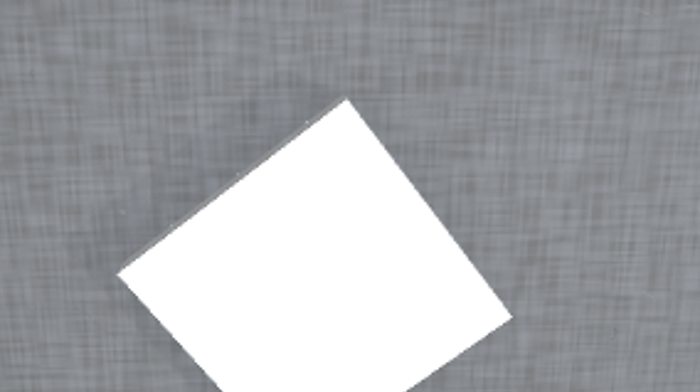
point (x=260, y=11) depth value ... 17.2 cm
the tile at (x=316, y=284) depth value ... 18.0 cm
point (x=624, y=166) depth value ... 18.6 cm
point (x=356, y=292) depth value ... 18.1 cm
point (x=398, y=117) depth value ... 18.0 cm
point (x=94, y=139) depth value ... 17.6 cm
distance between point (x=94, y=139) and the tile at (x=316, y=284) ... 5.2 cm
